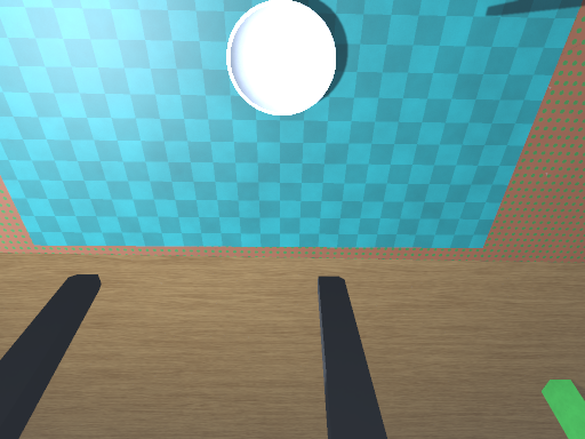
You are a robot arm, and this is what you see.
<question>Need the farther of the bowl at pixel <281, 57> and point <262, 193> from the camera.</question>
<answer>point <262, 193></answer>
<question>distance camera point <175, 416>
No need to be exact.</question>
<answer>roughly 205 centimeters</answer>
<question>what's the real distance point <262, 193> to the bowl at pixel <281, 57>
No need to be exact.</question>
<answer>roughly 14 centimeters</answer>
<question>How much farther away does point <407, 370> sit than point <509, 104>? No need to be exact.</question>
<answer>roughly 147 centimeters</answer>
